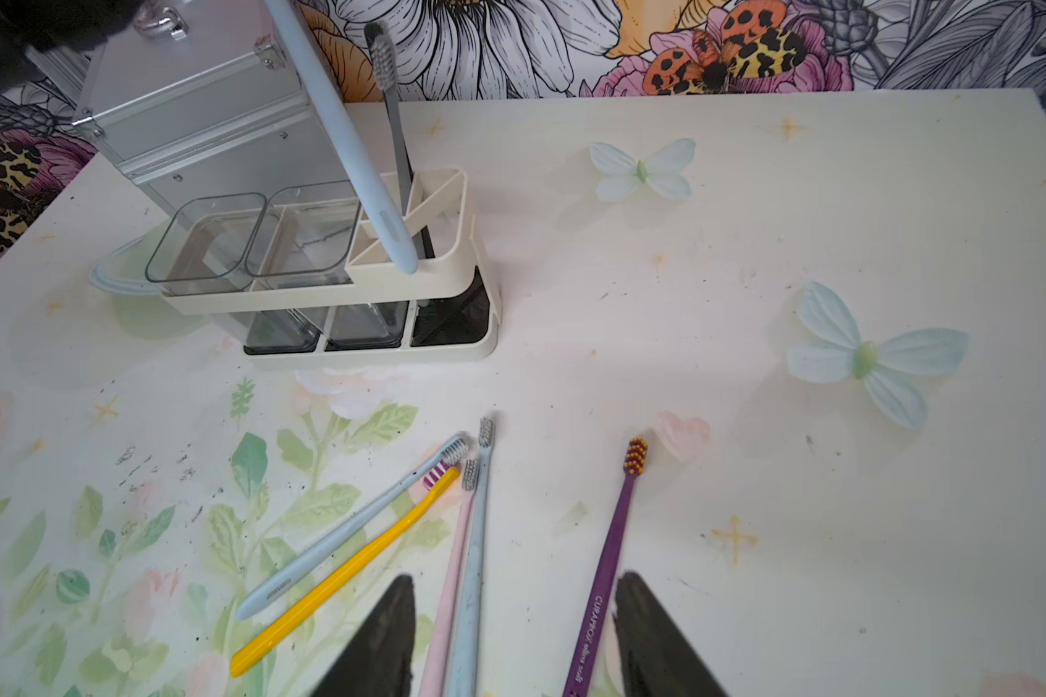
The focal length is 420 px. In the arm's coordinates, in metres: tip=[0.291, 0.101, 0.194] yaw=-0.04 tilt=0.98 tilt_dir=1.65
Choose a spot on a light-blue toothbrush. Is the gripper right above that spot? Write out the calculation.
Light-blue toothbrush: pixel (453, 451)
Where the gripper would land: (567, 596)
Offset right in the image ≈ -0.080 m
Offset up in the image ≈ 0.087 m
Image right, in the arm's axes = (cos(yaw), sin(yaw)) = (cos(-0.04), sin(-0.04)) = (0.999, -0.040)
Image up, in the arm's axes = (-sin(yaw), cos(yaw)) = (0.040, 0.999)
Move = offset right × image right + offset up × image up = -0.080 × (0.999, -0.040) + 0.087 × (0.040, 0.999) = (-0.076, 0.090) m
Goal = tip + move = (0.291, 0.101) + (-0.076, 0.090) = (0.215, 0.191) m
Length of the move = √((-0.076)² + 0.090²) = 0.118 m
Lined up (within 0.02 m)? 0.118 ≥ 0.02, so no
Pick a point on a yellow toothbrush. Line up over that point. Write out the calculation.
Yellow toothbrush: pixel (259, 647)
Where the gripper would land: (567, 596)
Offset right in the image ≈ -0.199 m
Offset up in the image ≈ -0.030 m
Image right, in the arm's axes = (cos(yaw), sin(yaw)) = (cos(-0.04), sin(-0.04)) = (0.999, -0.040)
Image up, in the arm's axes = (-sin(yaw), cos(yaw)) = (0.040, 0.999)
Move = offset right × image right + offset up × image up = -0.199 × (0.999, -0.040) + (-0.030) × (0.040, 0.999) = (-0.200, -0.022) m
Goal = tip + move = (0.291, 0.101) + (-0.200, -0.022) = (0.091, 0.079) m
Length of the move = √((-0.200)² + (-0.022)²) = 0.201 m
Lined up before moving (within 0.02 m)? 0.201 ≥ 0.02, so no
